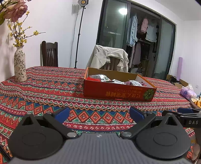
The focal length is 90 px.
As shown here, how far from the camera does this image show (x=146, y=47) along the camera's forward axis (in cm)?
346.8

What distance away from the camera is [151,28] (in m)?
2.424

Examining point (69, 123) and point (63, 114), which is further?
point (69, 123)

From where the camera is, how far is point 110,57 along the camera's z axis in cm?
128.5

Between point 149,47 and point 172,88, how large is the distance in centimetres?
368.8

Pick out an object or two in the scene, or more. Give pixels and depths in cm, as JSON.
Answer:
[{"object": "table", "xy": [41, 91], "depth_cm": 34.4}]

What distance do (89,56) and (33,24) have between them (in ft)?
4.796

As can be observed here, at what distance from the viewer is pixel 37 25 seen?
0.559 m

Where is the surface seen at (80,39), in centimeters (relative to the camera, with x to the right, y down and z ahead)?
(-38.4, -89.7, 171.9)

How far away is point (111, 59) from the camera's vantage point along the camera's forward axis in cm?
129.8

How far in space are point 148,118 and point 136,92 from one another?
31.1 cm

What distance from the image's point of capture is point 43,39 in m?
0.726

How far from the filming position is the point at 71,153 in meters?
0.040

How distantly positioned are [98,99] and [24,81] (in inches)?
16.02

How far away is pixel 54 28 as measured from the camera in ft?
2.984

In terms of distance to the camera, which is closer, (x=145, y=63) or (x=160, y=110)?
(x=160, y=110)

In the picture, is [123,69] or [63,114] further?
[123,69]

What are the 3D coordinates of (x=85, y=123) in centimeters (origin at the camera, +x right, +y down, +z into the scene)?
(-3.8, 10.5, 23.3)
